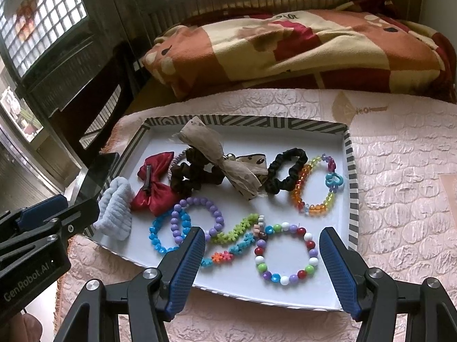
If the black scrunchie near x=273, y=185 is struck on the side facing toward the beige fabric bow, which way does it get knocked from the camera's view, right or left? -> right
In pixel coordinates with the origin at the top-left and y increasing downward, which has the larger y value: the black scrunchie or the beige fabric bow? -> the black scrunchie
A gripper sweeps horizontally across the image from the right edge to the left edge. Which does it pass first, the black scrunchie or the beige fabric bow? -> the black scrunchie
